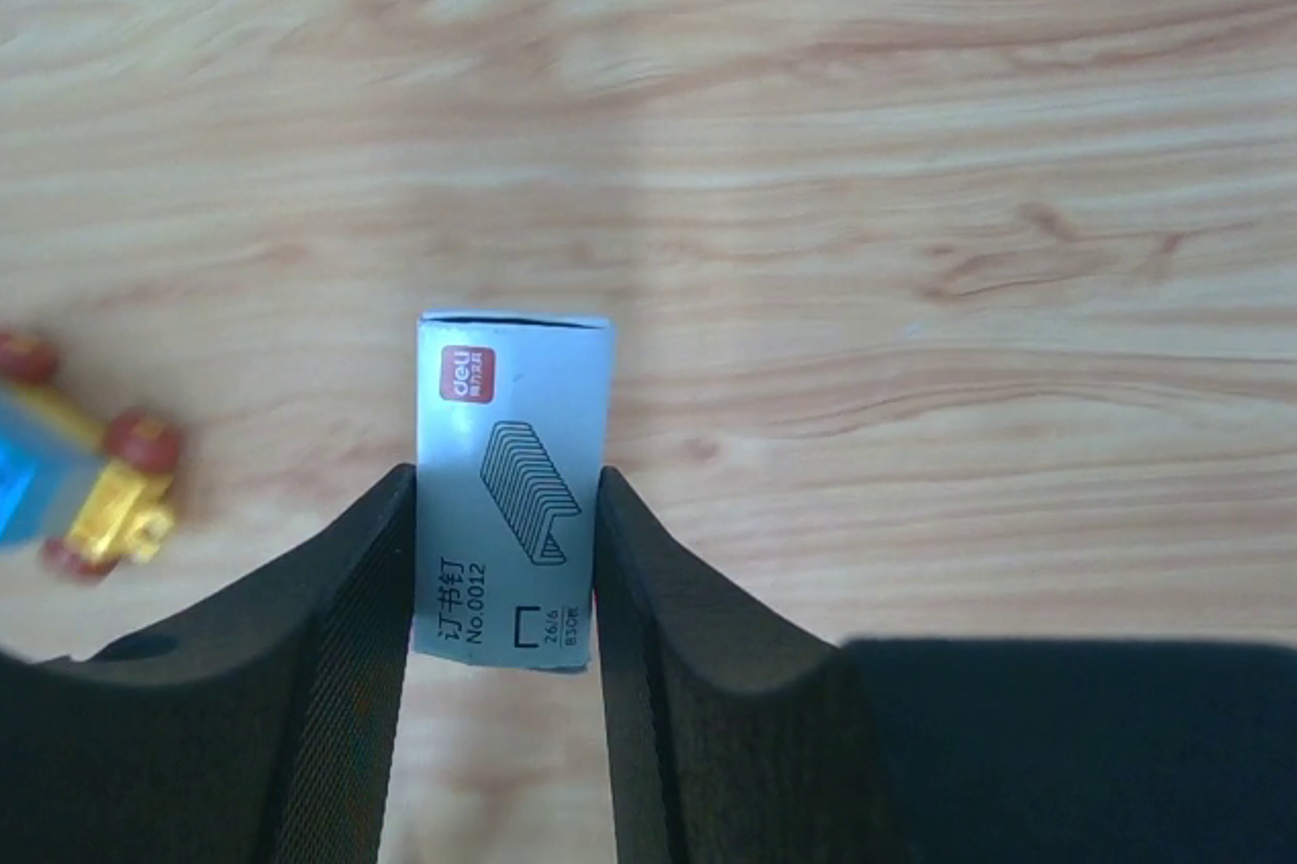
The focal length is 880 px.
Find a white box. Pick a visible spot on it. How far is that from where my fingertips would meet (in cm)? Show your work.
Where the fingertips would meet: at (506, 484), depth ~ 14.9 cm
White box: at (509, 364), depth ~ 13.2 cm
Ahead = object depth - fingertip depth = 13.2 - 14.9 = -1.7 cm
Right of the fingertips ~ 0.1 cm
Down from the fingertips ~ -2.0 cm
Distance = sqrt(ahead**2 + right**2 + down**2) = sqrt((-1.7)**2 + 0.1**2 + (-2.0)**2) = 2.6 cm
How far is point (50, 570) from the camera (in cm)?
35.3
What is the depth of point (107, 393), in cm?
35.1
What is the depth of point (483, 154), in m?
0.332
